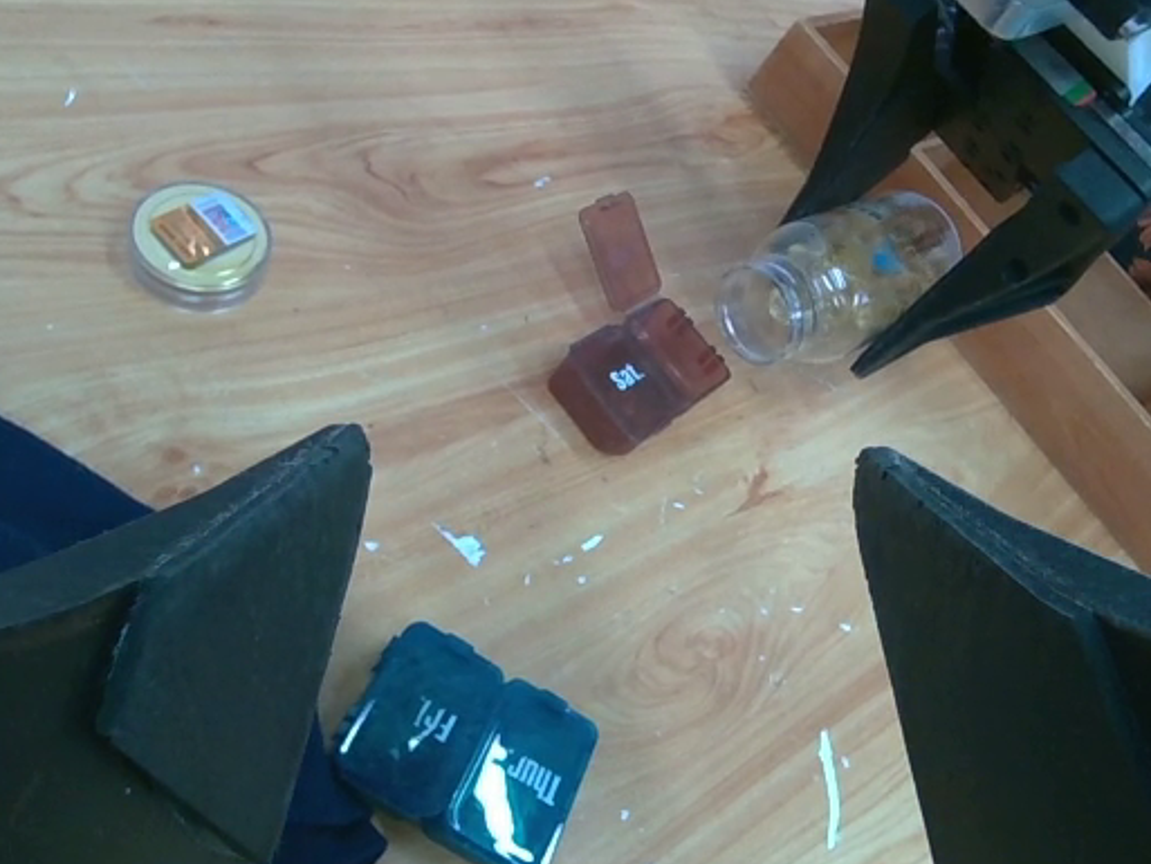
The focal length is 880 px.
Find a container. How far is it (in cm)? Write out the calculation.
Pixel: (835, 274)
Edge pixels: (790, 224), (880, 330)
Size in pixels = sqrt((880 - 790)^2 + (330 - 224)^2) = 139 px
Real size: about 4.7 cm
Depth = focal length * real size / size in pixels = 880 * 4.7 / 139 = 29.8 cm
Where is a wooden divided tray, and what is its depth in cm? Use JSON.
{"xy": [1096, 373], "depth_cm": 38.7}
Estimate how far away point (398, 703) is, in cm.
20.6
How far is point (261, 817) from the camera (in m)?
0.108
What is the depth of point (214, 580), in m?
0.094
